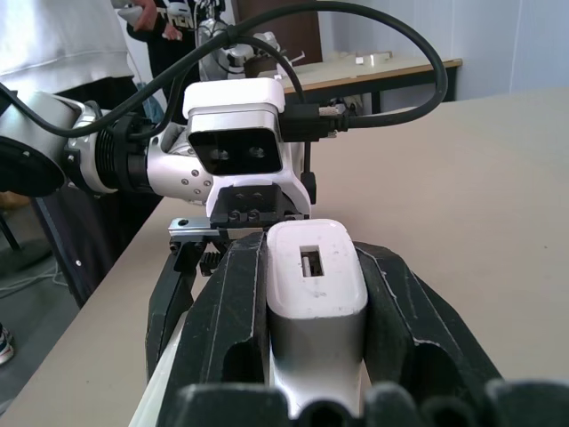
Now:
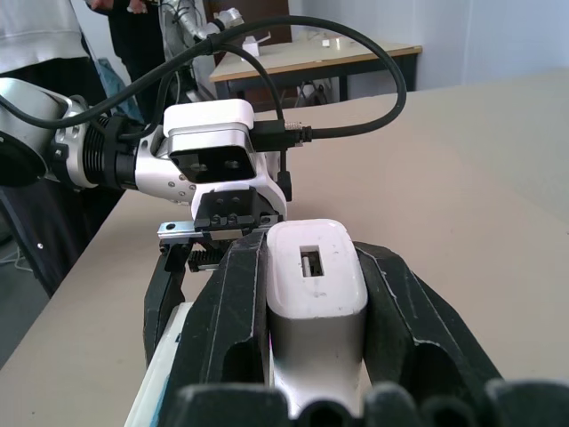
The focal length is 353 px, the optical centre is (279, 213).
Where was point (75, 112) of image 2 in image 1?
[87, 116]
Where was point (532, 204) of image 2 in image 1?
out of view
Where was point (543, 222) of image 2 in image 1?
out of view
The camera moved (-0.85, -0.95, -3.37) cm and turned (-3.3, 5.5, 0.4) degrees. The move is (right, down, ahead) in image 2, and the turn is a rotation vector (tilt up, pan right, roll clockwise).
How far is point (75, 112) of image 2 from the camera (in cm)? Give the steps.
Same point in image 1: (87, 116)
Lens distortion: small
Corrected for the turn = (87, 116) rotated by (3.3, -5.5, -0.4) degrees = (36, 89)
Parallax in x = 36 - 75 = -39 px
Pixels from centre = 36 - 279 = -243 px
Depth = (focal length * move right - pixels from centre * move ahead) / parallax = (353 * (-0.85) - (-243) * (-3.37)) / (-39) = (-300.05 - 818.91) / (-39) = -1118.96 / (-39) = 28.7 cm
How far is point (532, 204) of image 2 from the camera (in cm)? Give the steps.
Same point in image 1: out of view, so can't triangulate
Estimated depth: about 31.4 cm
